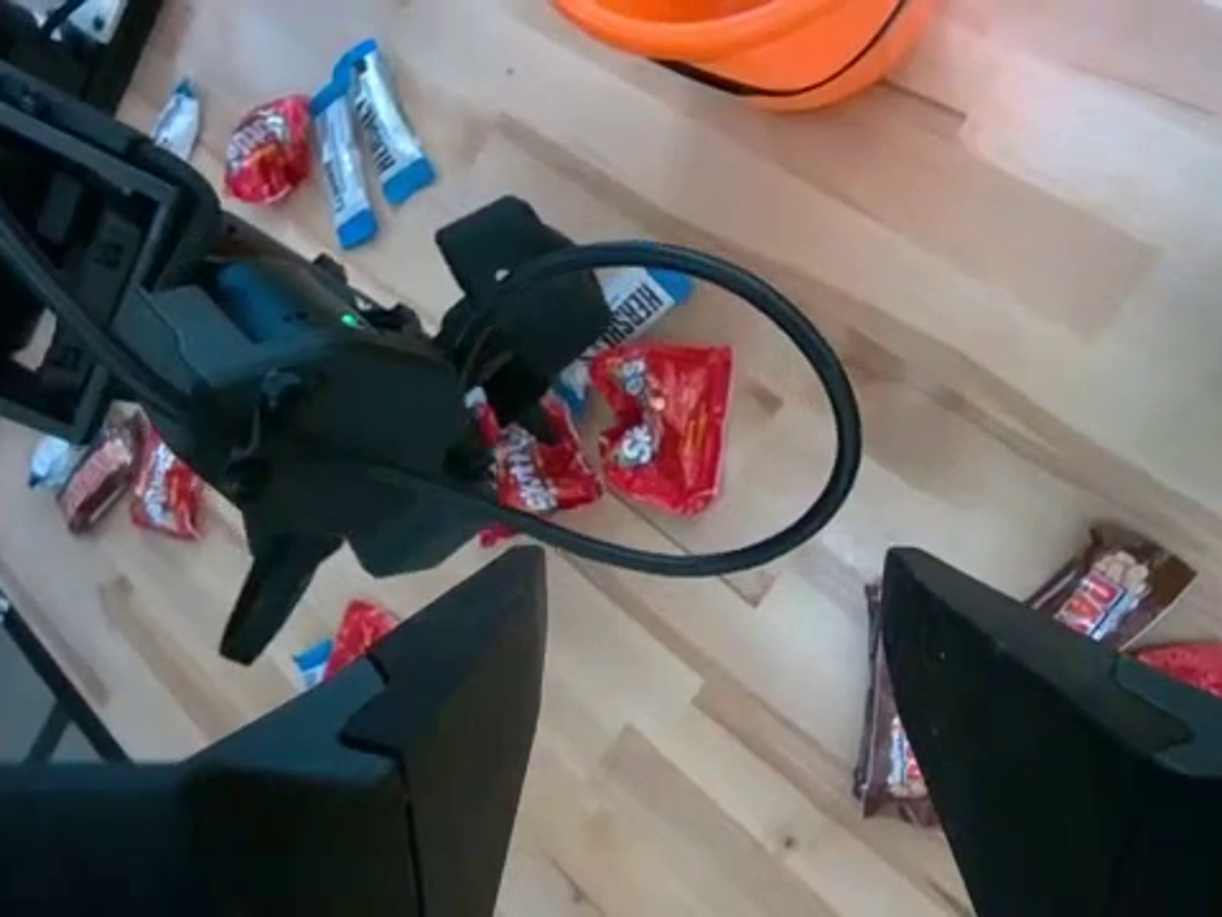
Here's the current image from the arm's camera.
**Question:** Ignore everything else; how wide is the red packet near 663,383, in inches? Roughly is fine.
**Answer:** The red packet near 663,383: about 2 in.

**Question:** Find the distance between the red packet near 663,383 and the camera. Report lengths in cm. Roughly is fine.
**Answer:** Estimated at 39 cm.

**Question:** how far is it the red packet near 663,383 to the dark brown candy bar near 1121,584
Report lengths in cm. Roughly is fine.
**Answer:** 21 cm

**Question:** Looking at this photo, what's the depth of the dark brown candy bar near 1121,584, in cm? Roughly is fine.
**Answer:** 31 cm from the camera.

